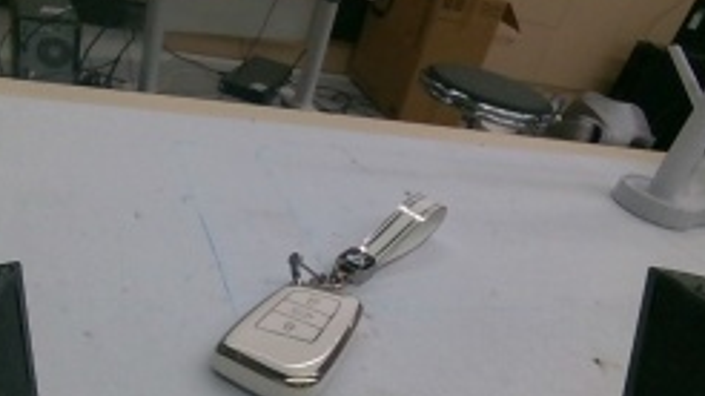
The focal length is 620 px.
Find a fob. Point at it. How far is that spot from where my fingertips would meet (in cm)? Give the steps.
Where the fingertips would meet: pixel (320, 296), depth ≈ 11.4 cm
Fob: pixel (282, 348), depth ≈ 22.7 cm
Ahead = object depth − fingertip depth = 22.7 − 11.4 = 11.3 cm
Right of the fingertips ≈ -0.4 cm
Down from the fingertips ≈ 2.6 cm
Straight-line distance = √(ahead² + right² + down²) = √(11.3² + (-0.4)² + 2.6²) = 11.6 cm
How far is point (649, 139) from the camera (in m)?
2.220
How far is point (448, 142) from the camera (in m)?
0.500
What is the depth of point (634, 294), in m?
0.357
